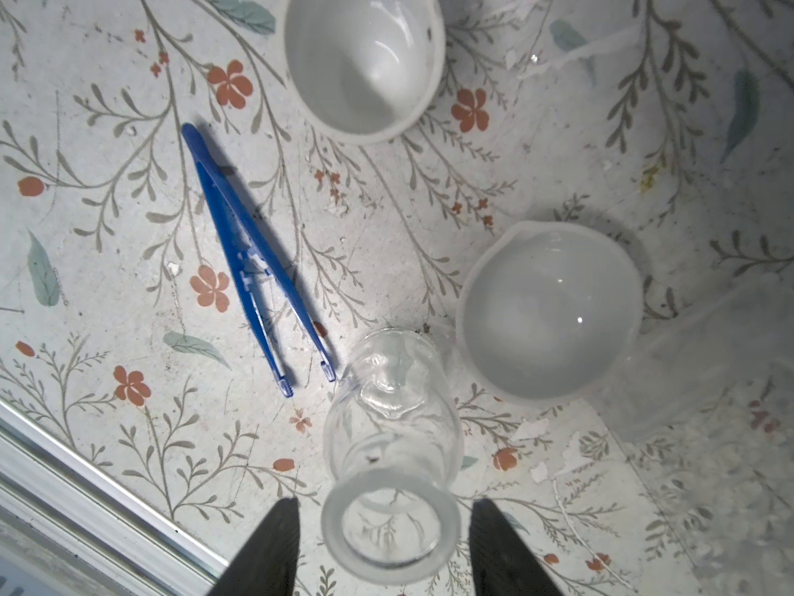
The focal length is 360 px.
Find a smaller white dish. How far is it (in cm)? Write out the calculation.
Position in the image: (552, 296)
Opposite edges: (487, 251), (607, 370)
Apparent span = √((607 - 487)² + (370 - 251)²) = 169 px
Actual span ≈ 6.4 cm
Distance = focal length · actual span / apparent span = 360 · 6.4 / 169 = 13.6 cm
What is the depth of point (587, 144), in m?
0.134
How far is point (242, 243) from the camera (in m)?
0.149
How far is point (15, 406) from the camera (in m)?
0.177
